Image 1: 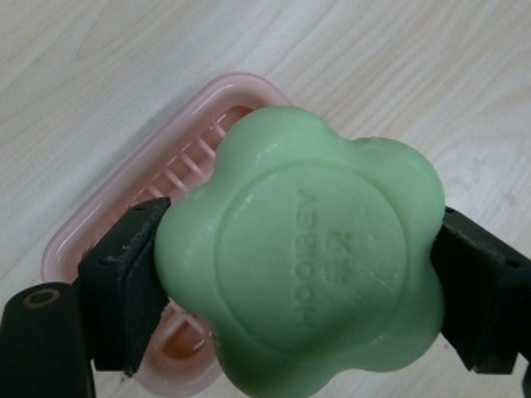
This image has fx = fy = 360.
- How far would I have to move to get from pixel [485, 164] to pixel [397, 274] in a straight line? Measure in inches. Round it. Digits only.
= 6
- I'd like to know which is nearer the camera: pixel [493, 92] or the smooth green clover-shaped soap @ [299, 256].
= smooth green clover-shaped soap @ [299, 256]
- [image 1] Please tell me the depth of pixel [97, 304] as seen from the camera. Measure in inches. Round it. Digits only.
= 3
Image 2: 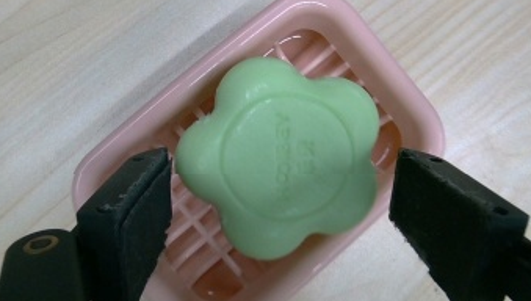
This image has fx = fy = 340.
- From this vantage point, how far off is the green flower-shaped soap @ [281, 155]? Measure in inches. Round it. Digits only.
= 4
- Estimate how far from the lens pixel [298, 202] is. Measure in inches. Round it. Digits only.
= 4
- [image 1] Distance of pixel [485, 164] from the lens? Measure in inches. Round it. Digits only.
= 8
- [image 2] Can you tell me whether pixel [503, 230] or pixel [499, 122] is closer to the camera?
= pixel [503, 230]
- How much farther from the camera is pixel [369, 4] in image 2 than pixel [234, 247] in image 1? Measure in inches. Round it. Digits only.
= 3
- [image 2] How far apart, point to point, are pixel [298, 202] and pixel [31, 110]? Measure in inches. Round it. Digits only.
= 5
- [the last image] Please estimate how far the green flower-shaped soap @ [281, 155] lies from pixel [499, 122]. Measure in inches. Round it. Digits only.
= 5
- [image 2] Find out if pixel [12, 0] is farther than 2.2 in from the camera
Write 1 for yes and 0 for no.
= 1
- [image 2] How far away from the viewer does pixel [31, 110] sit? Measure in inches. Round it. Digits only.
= 5
